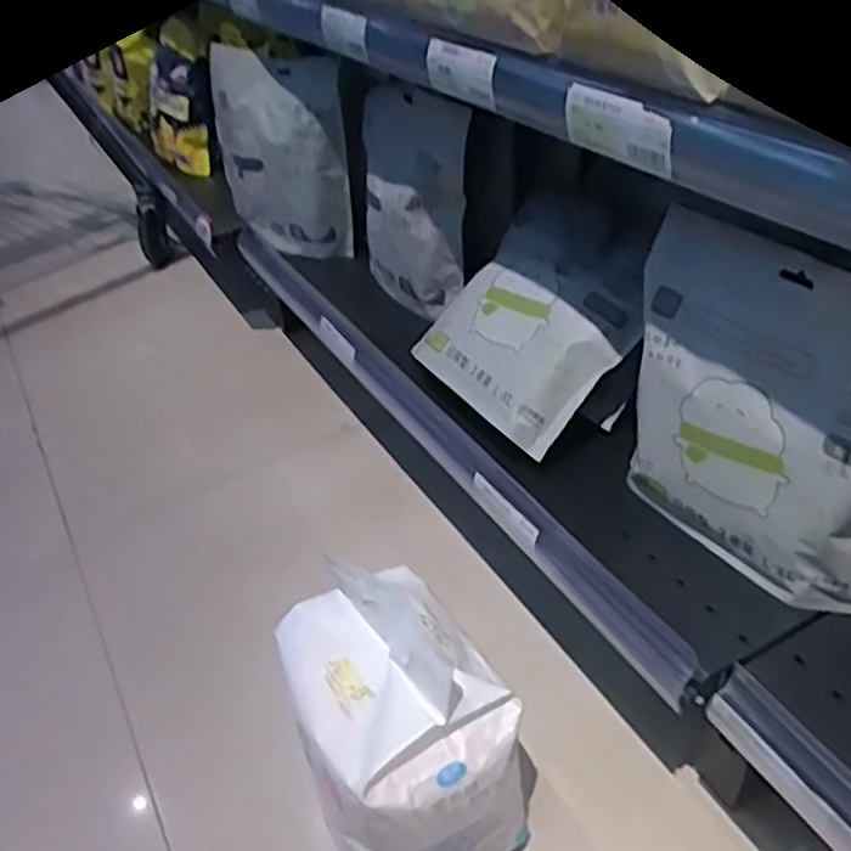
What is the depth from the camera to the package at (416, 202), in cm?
88.9
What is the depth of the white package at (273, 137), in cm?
102.9
